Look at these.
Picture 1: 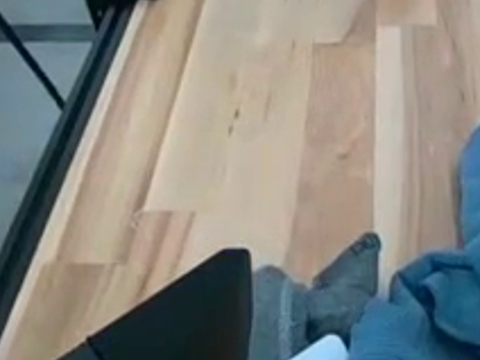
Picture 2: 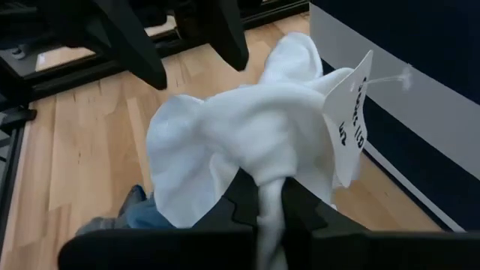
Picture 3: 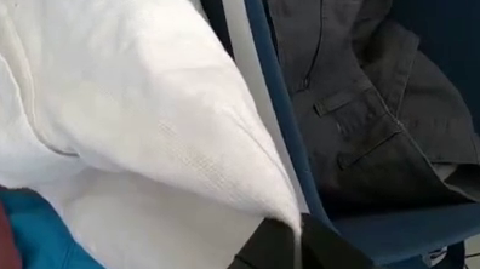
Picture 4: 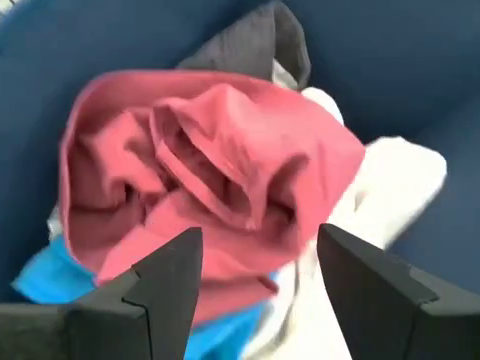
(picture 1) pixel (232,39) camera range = 21.0 inches
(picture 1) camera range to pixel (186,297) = 3.5 inches
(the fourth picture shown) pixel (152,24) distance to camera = 9.8 inches
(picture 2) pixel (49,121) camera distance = 17.5 inches
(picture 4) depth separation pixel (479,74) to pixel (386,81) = 1.9 inches
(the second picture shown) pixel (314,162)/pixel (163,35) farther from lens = pixel (163,35)
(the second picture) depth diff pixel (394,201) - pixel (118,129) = -4.7 inches
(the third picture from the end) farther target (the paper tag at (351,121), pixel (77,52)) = pixel (77,52)
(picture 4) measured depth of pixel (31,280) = 7.7 inches
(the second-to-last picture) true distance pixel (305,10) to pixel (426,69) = 6.3 inches
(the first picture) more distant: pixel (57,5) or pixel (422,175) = pixel (57,5)
